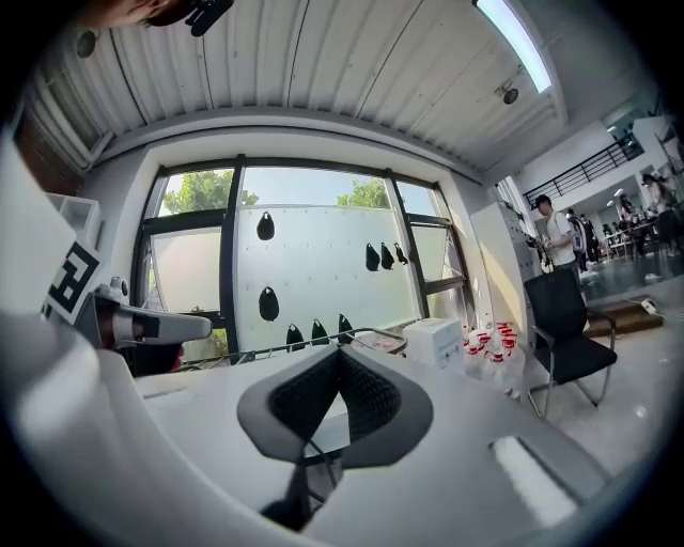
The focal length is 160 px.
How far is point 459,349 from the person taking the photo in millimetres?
838

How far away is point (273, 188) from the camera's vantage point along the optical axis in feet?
4.581

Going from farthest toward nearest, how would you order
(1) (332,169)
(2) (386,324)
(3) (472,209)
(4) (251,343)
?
(3) (472,209)
(1) (332,169)
(2) (386,324)
(4) (251,343)

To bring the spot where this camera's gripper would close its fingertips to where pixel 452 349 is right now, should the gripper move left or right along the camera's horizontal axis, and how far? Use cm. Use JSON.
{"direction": "right", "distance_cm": 68.6}

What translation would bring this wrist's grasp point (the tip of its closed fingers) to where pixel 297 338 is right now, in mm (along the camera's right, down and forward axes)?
(-332, 487, 1041)

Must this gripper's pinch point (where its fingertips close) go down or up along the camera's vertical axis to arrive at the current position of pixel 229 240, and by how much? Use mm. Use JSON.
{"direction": "up", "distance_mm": 252}

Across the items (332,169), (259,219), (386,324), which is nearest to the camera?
(259,219)

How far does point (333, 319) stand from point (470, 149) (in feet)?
9.966

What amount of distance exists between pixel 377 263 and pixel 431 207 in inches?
55.03

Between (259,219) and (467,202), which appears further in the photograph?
(467,202)

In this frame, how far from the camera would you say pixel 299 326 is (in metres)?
1.193

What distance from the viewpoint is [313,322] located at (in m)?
1.232

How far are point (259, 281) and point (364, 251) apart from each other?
966 millimetres

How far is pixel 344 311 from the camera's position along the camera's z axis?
1333 mm

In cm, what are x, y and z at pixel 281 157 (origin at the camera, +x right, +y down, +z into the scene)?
(-62.8, -113.6, 143.1)

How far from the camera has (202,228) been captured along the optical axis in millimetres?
1096

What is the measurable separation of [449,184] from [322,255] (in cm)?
211.3

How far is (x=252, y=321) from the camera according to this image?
109.6 cm

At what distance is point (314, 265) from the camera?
1.343 m

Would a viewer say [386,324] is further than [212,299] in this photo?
Yes

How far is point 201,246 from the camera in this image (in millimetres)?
1110

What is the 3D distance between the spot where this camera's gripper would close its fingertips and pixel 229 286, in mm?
1206

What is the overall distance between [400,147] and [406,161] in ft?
0.623

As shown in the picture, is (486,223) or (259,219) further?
(486,223)

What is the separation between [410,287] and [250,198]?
1794 millimetres

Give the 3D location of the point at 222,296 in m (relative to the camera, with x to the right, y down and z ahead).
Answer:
(-0.842, 0.207, 0.981)

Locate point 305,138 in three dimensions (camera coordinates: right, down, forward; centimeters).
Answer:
(-34.8, -120.8, 126.1)
